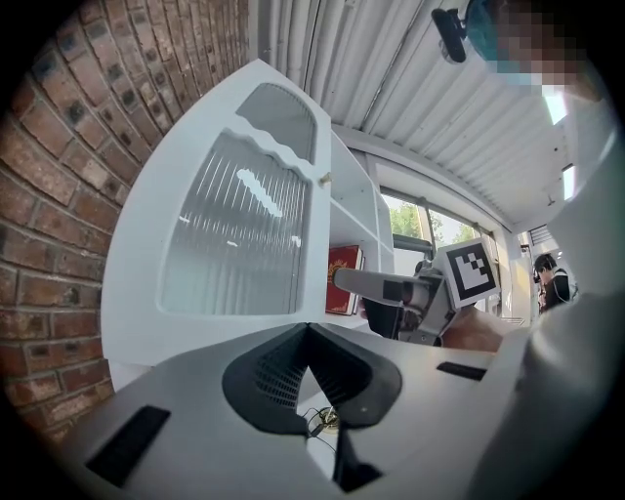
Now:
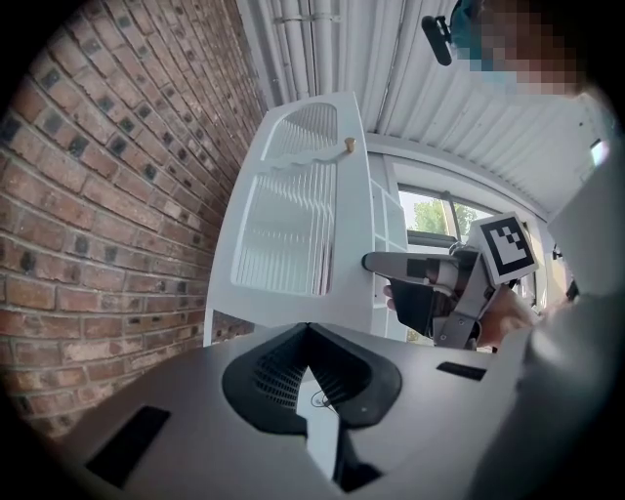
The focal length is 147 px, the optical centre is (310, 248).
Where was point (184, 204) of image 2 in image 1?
[114, 168]
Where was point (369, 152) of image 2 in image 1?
[352, 149]
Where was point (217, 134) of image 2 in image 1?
[183, 86]
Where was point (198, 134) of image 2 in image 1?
[158, 79]
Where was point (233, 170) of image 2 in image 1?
hidden
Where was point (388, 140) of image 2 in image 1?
[372, 139]
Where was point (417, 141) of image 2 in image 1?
[401, 144]
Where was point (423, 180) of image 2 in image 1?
[401, 184]
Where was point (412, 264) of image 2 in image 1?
moved
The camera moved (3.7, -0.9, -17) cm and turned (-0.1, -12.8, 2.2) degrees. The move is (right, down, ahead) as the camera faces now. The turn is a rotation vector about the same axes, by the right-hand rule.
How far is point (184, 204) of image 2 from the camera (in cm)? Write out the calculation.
Match in image 1: (114, 168)
Lens distortion: too large to triangulate
Depth ≈ 40.0 cm
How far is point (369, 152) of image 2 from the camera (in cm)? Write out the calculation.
Match in image 1: (352, 149)
Lens distortion: too large to triangulate
Depth ≈ 139.0 cm
